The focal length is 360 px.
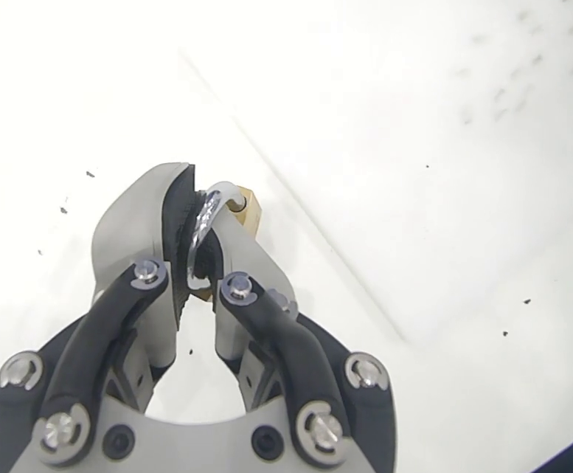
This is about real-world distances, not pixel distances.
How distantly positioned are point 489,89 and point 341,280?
4.86 inches

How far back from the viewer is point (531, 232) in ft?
0.683

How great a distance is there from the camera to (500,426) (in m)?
0.218

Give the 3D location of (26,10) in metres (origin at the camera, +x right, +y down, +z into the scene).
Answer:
(-0.138, -0.123, 0.151)

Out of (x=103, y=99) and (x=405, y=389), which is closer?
(x=103, y=99)

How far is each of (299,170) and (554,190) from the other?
5.22 inches

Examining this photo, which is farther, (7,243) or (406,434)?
(406,434)

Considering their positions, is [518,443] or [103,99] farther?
[518,443]

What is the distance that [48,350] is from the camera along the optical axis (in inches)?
2.92

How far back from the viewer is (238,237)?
113 millimetres

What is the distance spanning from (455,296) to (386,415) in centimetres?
14.1

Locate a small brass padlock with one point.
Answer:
(250, 208)

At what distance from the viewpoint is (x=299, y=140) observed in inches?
7.19

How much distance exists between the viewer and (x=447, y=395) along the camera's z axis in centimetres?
21.0

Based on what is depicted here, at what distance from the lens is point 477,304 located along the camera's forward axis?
0.207 m

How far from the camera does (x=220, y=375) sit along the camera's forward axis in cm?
18.7

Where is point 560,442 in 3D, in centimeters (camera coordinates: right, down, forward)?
(14.9, 11.2, 22.7)

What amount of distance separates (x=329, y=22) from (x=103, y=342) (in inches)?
7.21
